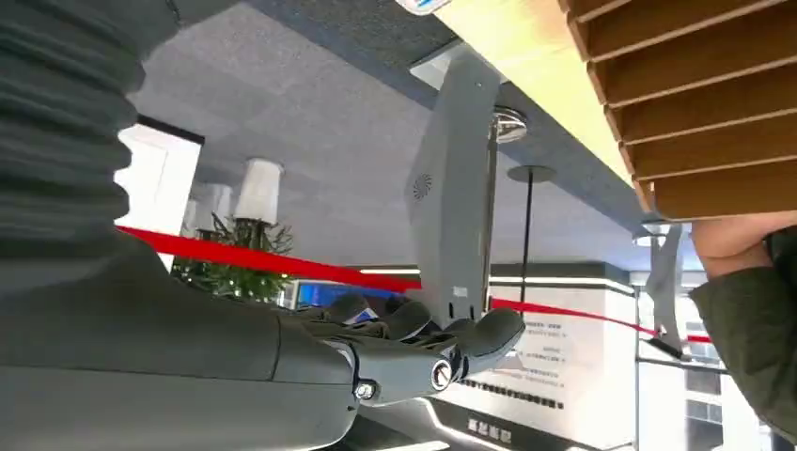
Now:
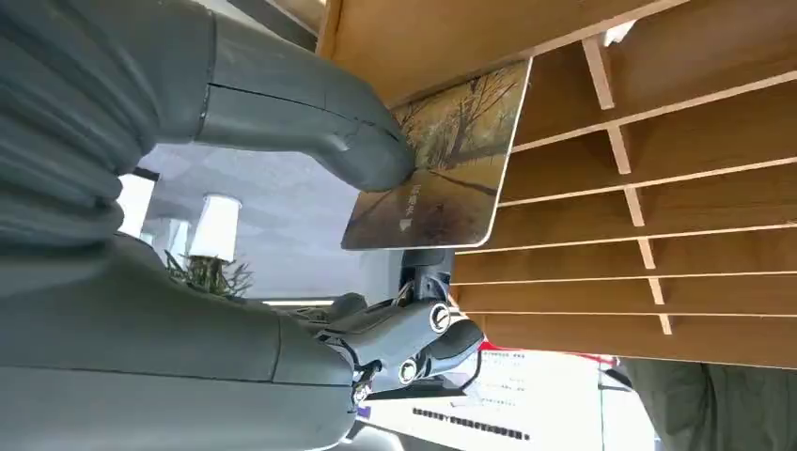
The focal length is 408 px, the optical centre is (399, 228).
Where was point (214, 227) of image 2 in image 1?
[257, 192]
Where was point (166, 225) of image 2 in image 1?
[210, 191]
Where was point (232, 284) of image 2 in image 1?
[275, 246]
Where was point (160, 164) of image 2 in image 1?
[204, 127]
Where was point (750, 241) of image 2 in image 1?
out of view
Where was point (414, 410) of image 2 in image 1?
hidden
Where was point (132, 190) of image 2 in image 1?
[181, 153]
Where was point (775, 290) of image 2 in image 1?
out of view
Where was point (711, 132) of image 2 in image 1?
out of view
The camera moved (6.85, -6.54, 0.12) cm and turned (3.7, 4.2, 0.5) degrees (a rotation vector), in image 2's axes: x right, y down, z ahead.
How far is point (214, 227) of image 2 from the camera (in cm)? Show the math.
In image 1: (257, 192)
Lens distortion: small
Corrected for the turn = (257, 192) rotated by (-3.7, -4.2, -0.5) degrees = (223, 219)
Shift in x = 223 − 214 = 9 px, too small to triangulate
Estimated depth ≈ 277.6 cm
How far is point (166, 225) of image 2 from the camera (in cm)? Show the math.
In image 1: (210, 191)
Lens distortion: small
Corrected for the turn = (210, 191) rotated by (-3.7, -4.2, -0.5) degrees = (173, 218)
Shift in x = 173 − 166 = 7 px, too small to triangulate
Estimated depth ≈ 356.7 cm
